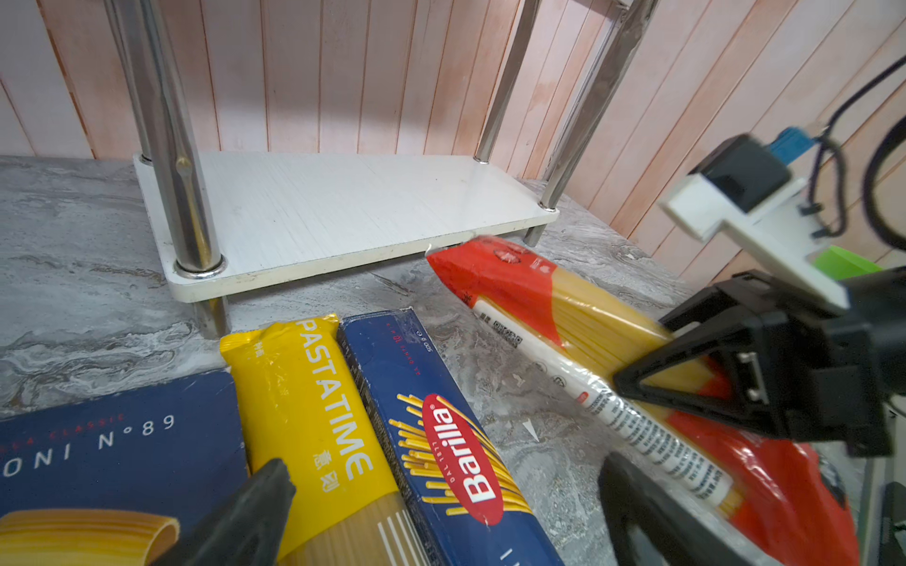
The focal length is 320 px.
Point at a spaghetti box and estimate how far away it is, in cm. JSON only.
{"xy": [476, 523], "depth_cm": 18.3}
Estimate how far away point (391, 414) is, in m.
0.219
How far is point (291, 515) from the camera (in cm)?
16.9
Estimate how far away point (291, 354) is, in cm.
23.4
